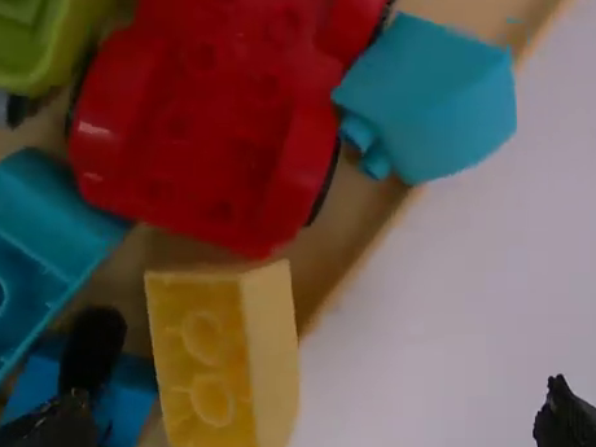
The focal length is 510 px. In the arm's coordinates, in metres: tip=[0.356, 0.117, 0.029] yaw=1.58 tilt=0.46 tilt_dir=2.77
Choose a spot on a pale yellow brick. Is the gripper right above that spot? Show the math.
Pale yellow brick: at (226, 366)
Where the gripper would land: (292, 375)
Gap right in the picture: about -0.016 m
Gap up in the picture: about 0.003 m
Picture right, in the arm's axes = (cos(yaw), sin(yaw)) = (cos(1.58), sin(1.58)) = (-0.009, 1.000)
Picture up, in the arm's axes = (-sin(yaw), cos(yaw)) = (-1.000, -0.009)
Move = gap right * picture right + gap up * picture up = -0.016 * (-0.009, 1.000) + 0.003 * (-1.000, -0.009) = (-0.003, -0.016) m
New position = tip + move = (0.356, 0.117) + (-0.003, -0.016) = (0.353, 0.101) m
Length of the move = sqrt((-0.003)^2 + (-0.016)^2) = 0.016 m
Lined up (within 0.02 m)? 0.016 < 0.02, so yes
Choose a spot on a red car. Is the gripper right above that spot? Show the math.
Red car: at (228, 90)
Where the gripper would land: (292, 375)
Gap right in the picture: about -0.015 m
Gap up in the picture: about 0.067 m
Picture right, in the arm's axes = (cos(yaw), sin(yaw)) = (cos(1.58), sin(1.58)) = (-0.009, 1.000)
Picture up, in the arm's axes = (-sin(yaw), cos(yaw)) = (-1.000, -0.009)
Move = gap right * picture right + gap up * picture up = -0.015 * (-0.009, 1.000) + 0.067 * (-1.000, -0.009) = (-0.067, -0.016) m
New position = tip + move = (0.356, 0.117) + (-0.067, -0.016) = (0.289, 0.101) m
Length of the move = sqrt((-0.067)^2 + (-0.016)^2) = 0.069 m
Lined up (within 0.02 m)? 0.069 >= 0.02, so no
